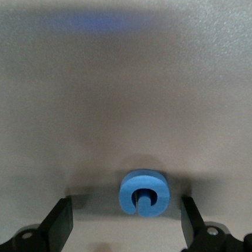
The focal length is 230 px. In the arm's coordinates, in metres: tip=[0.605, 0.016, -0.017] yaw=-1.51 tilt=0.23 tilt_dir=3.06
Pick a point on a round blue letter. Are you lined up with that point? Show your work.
Round blue letter: pixel (144, 193)
Going straight down, the gripper lands at: (126, 204)
Error right in the picture ≈ 0.013 m
Error up in the picture ≈ 0.023 m
Picture right, in the arm's axes = (cos(yaw), sin(yaw)) = (cos(-1.51), sin(-1.51)) = (0.061, -0.998)
Picture up, in the arm's axes = (-sin(yaw), cos(yaw)) = (0.998, 0.061)
Move = error right × picture right + error up × picture up = 0.013 × (0.061, -0.998) + 0.023 × (0.998, 0.061) = (0.024, -0.012) m
Goal = tip + move = (0.605, 0.016) + (0.024, -0.012) = (0.629, 0.004) m
Length of the move = √(0.024² + (-0.012)²) = 0.027 m
Lined up (within 0.02 m)? 0.027 ≥ 0.02, so no
